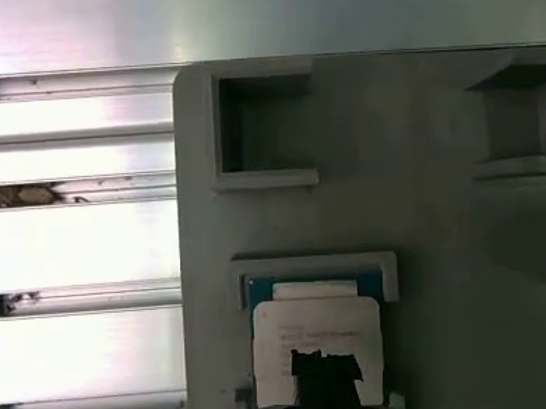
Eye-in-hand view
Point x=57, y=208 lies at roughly eight inches from the camera.
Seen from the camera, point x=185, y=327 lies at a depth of eight inches.
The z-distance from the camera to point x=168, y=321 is eight inches.
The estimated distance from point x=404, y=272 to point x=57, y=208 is five inches.
